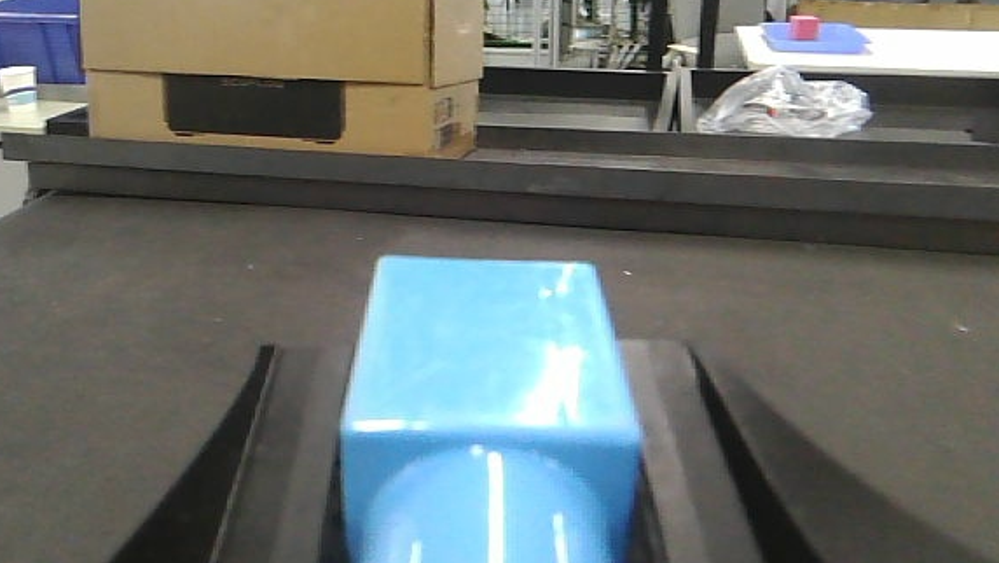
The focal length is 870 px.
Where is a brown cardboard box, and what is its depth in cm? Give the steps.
Position in the image: (278, 63)
Endpoints: (82, 57), (482, 65)
Apparent size = √((482 - 82)² + (65 - 57)²) = 400 px
Actual size ≈ 49.9 cm
Distance from the camera = focal length · actual size / apparent size = 870 · 49.9 / 400 = 108.5 cm
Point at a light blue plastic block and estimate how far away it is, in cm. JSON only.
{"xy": [488, 483], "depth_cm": 8.1}
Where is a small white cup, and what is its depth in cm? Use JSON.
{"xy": [18, 84], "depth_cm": 166.7}
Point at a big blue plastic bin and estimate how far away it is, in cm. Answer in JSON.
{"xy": [16, 27], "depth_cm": 173.2}
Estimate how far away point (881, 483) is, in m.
0.580
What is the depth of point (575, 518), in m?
0.080
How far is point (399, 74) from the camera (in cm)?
100.3
